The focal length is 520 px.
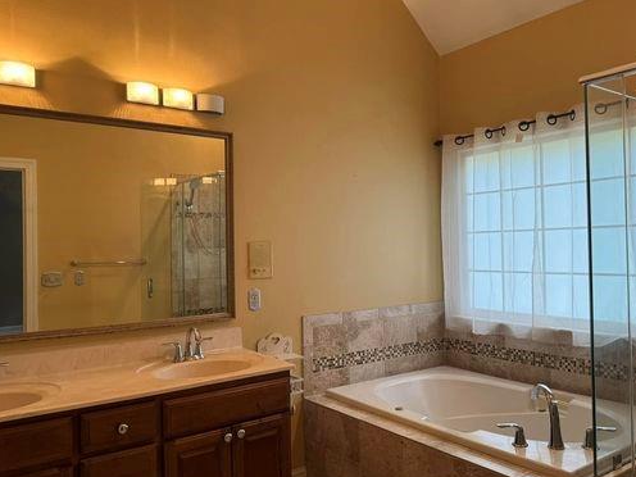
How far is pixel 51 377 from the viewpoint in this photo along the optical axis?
2226mm

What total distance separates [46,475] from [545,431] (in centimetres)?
250

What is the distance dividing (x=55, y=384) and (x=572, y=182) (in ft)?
9.28

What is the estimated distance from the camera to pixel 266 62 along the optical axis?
2.98 meters

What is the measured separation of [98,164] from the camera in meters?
2.45

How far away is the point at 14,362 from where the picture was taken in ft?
7.16

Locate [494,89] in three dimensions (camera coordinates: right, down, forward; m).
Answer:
(1.18, -1.00, 3.47)

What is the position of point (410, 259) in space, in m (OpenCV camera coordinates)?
(0.65, 0.15, 3.62)

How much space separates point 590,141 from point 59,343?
238cm

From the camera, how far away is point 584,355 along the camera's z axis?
295 centimetres

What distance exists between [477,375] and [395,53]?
2276mm

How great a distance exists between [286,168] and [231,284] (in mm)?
758

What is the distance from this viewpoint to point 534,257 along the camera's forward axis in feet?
10.3

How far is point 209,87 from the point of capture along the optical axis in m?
2.77

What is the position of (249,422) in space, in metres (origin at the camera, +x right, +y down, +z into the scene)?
(-0.30, 0.80, 2.24)

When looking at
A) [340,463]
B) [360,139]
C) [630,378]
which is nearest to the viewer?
[630,378]

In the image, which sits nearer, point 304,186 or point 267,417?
point 267,417

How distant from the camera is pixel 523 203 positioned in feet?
10.5

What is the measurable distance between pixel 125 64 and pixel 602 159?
7.10 ft

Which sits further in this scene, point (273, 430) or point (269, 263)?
point (269, 263)

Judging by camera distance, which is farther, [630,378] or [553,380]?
[553,380]

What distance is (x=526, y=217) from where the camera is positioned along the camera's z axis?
10.5 ft

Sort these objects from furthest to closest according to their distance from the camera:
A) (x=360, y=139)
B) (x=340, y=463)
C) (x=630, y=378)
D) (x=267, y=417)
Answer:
(x=360, y=139) → (x=340, y=463) → (x=267, y=417) → (x=630, y=378)
